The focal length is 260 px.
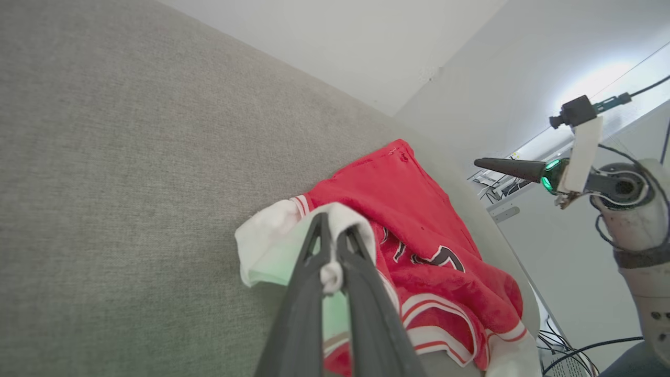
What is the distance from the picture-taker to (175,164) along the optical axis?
0.574 ft

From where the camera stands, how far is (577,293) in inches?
47.00

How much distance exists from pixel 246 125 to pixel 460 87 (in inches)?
33.55

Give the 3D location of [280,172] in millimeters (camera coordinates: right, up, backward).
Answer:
(-47, 8, -229)

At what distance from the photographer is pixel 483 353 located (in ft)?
0.872

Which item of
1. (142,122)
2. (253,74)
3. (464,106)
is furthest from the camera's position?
(464,106)

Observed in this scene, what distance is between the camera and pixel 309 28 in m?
0.515

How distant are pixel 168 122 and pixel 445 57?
751mm

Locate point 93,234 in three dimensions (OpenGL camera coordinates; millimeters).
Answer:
(-124, -28, -129)

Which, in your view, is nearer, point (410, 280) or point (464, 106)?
point (410, 280)

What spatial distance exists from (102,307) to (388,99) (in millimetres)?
774

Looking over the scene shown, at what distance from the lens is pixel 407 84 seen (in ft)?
2.467

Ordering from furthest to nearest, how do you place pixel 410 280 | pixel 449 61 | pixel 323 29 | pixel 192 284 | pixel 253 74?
1. pixel 449 61
2. pixel 323 29
3. pixel 253 74
4. pixel 410 280
5. pixel 192 284

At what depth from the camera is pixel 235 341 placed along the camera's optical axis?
14.5 centimetres

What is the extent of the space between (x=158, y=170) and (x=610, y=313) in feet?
5.731

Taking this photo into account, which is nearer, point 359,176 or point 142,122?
point 142,122

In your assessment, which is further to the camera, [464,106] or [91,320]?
[464,106]

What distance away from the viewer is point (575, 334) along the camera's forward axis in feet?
3.839

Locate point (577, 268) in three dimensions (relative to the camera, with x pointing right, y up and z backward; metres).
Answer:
(1.190, -0.427, -1.211)

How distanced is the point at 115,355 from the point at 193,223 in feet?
0.241

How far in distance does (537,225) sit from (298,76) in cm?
160.2

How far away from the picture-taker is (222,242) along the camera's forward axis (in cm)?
16.7

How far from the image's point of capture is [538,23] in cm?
74.8
